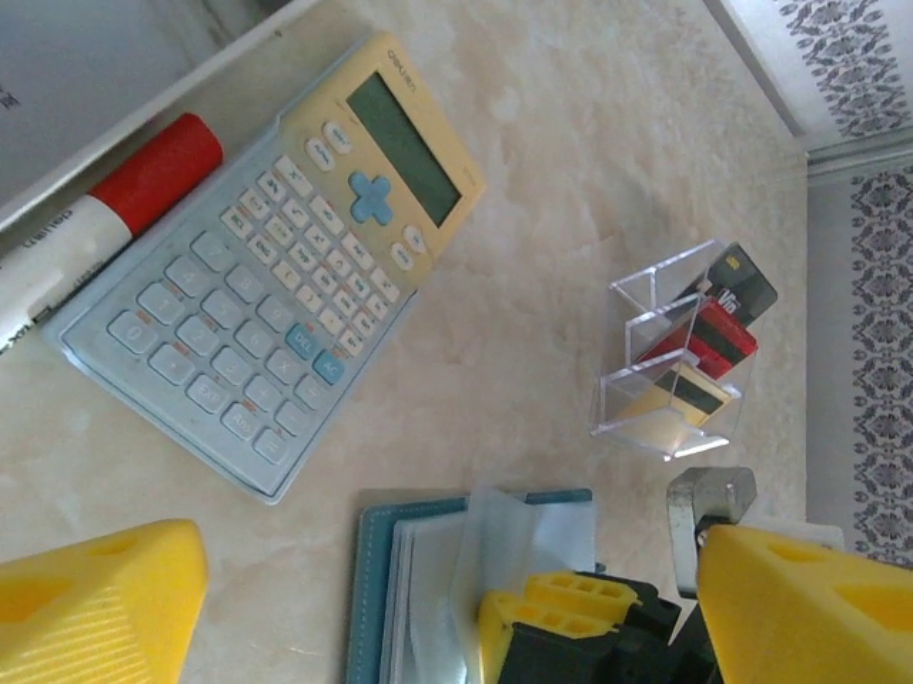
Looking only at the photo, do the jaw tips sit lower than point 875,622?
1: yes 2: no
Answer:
2
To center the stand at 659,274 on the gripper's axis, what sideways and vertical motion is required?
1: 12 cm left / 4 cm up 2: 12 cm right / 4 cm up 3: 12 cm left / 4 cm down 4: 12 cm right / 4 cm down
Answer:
4
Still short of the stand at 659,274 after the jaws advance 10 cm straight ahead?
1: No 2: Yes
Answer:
2
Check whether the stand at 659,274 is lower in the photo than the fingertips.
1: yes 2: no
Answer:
2
